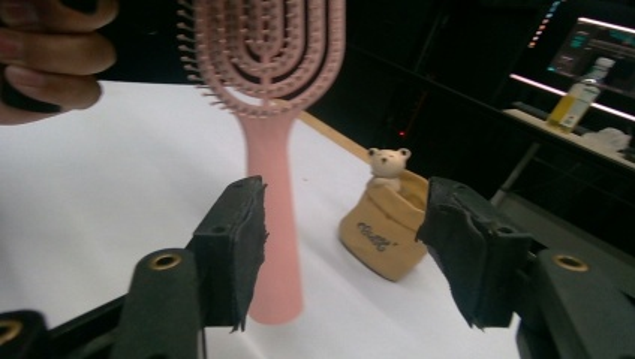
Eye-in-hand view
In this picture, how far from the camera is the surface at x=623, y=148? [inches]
39.5 inches
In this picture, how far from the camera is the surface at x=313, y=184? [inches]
15.7 inches
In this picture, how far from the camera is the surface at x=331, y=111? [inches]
74.6 inches
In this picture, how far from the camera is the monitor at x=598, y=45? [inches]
49.5 inches
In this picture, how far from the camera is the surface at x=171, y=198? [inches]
11.5 inches
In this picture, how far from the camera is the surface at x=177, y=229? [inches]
10.3 inches
